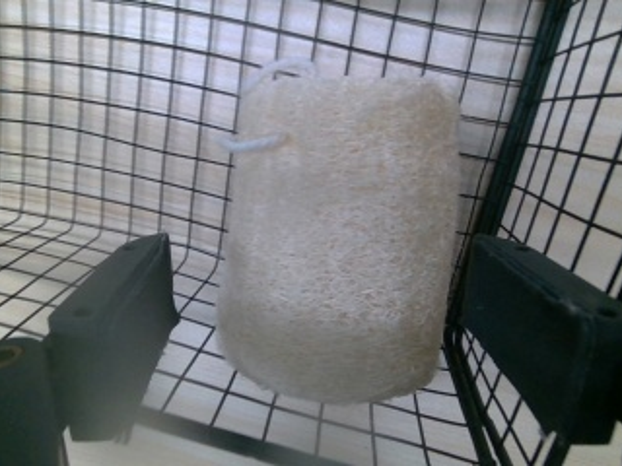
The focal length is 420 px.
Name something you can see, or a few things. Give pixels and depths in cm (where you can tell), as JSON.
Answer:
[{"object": "basket", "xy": [16, 146], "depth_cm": 17.4}, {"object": "pale loofah", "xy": [341, 237]}]

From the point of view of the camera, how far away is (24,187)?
17.8 centimetres

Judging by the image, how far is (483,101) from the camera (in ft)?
0.471

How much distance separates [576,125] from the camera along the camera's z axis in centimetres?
14.1

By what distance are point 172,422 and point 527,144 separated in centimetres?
12.8

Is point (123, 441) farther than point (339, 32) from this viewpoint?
Yes

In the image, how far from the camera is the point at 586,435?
2.68 inches

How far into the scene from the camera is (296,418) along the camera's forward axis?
18.6cm

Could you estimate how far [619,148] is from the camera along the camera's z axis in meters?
0.087

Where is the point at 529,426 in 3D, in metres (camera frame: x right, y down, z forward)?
(0.085, 0.076, 0.171)

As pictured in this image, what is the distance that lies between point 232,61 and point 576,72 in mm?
113

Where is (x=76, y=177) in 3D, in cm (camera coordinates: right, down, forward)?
(-10.0, -2.4, 17.3)

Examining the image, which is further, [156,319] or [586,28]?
[586,28]

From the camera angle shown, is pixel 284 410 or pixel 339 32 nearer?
pixel 339 32

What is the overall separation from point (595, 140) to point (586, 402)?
0.347 feet

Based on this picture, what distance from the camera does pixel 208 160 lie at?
0.531 ft

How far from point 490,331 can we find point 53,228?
179 mm

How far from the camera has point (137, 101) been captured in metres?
0.161
